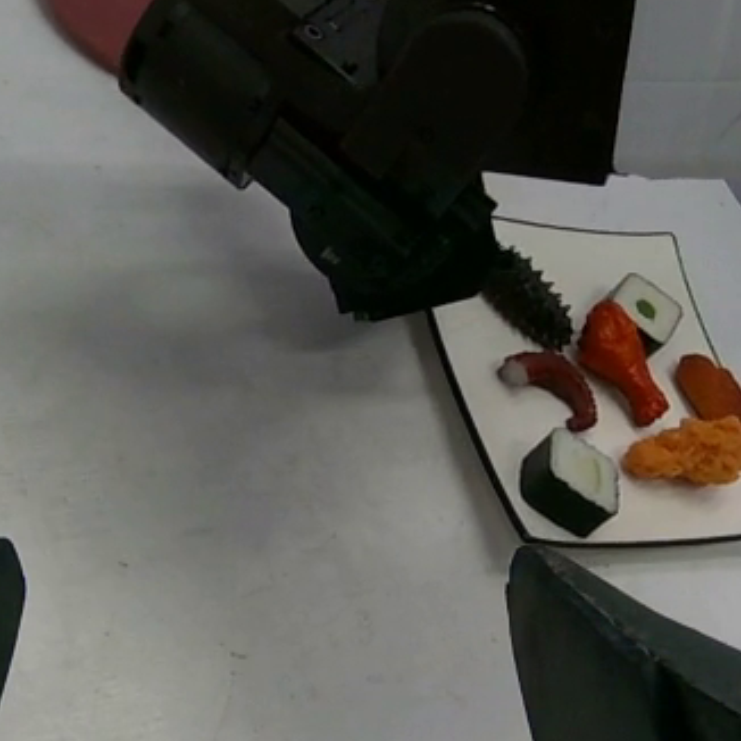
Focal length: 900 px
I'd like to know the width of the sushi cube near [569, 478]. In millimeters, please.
49 millimeters
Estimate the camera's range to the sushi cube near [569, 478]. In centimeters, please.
41.9 centimeters
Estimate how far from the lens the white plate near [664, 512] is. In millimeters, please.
477 millimeters
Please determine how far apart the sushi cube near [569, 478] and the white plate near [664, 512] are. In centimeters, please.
9.2 centimeters
